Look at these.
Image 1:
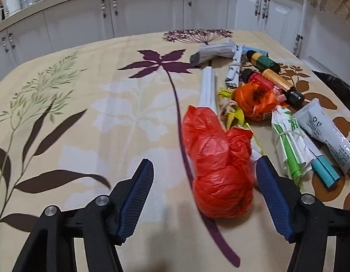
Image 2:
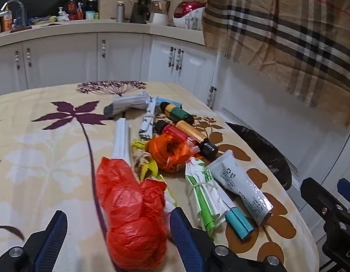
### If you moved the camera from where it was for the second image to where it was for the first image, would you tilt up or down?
Down

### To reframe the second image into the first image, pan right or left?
Left

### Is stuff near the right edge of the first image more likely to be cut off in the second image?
No

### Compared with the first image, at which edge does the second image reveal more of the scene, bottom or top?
Top

